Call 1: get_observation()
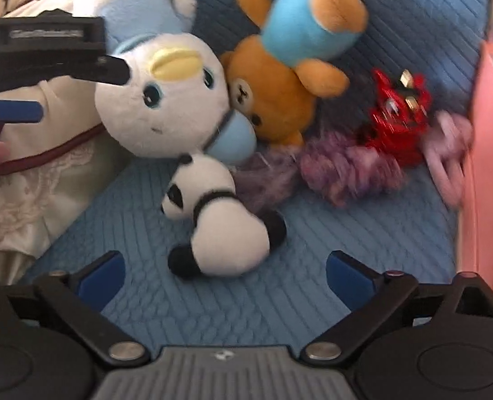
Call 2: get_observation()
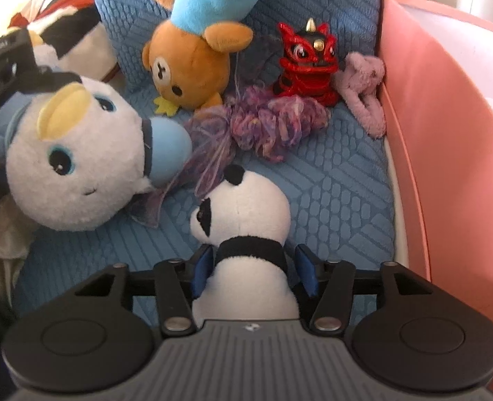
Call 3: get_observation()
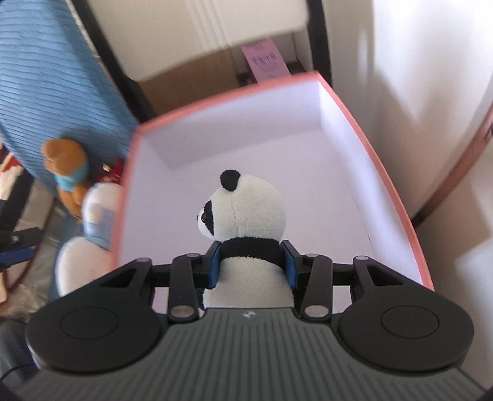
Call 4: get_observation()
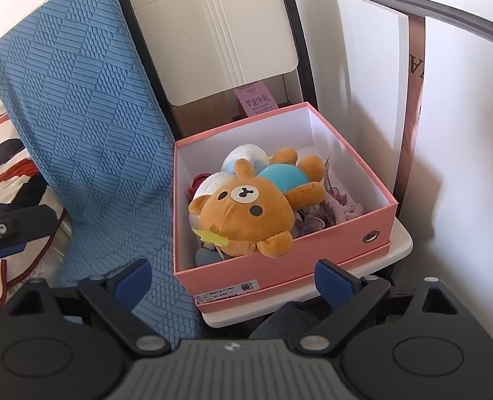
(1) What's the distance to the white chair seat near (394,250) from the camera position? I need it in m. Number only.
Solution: 0.397
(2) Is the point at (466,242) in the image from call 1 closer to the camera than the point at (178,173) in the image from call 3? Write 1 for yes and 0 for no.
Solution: 1
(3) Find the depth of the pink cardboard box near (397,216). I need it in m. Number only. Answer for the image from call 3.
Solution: 0.182
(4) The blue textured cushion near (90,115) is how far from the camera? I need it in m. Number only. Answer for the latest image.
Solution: 0.463
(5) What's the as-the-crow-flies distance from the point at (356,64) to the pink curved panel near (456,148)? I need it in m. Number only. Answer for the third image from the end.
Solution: 0.143
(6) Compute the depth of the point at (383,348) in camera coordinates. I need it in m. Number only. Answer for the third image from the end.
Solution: 0.046
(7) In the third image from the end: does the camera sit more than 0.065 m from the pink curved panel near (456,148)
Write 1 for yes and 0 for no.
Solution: 1
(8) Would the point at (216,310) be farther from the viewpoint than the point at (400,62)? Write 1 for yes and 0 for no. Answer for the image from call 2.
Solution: 0
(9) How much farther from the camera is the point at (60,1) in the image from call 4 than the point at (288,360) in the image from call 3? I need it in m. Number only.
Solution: 0.280
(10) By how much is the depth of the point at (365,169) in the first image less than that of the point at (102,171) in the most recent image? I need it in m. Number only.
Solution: 0.277
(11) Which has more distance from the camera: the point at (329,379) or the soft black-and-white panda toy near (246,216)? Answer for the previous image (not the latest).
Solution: soft black-and-white panda toy near (246,216)
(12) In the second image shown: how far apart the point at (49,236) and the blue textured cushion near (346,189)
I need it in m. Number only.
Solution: 0.296
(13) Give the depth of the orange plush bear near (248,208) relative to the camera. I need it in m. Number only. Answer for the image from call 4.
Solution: 0.309
